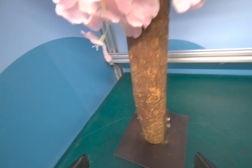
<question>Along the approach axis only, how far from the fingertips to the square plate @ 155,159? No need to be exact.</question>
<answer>~7 cm</answer>
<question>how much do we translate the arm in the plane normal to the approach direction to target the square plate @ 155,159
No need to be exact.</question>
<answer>right: 3 cm / down: 11 cm</answer>
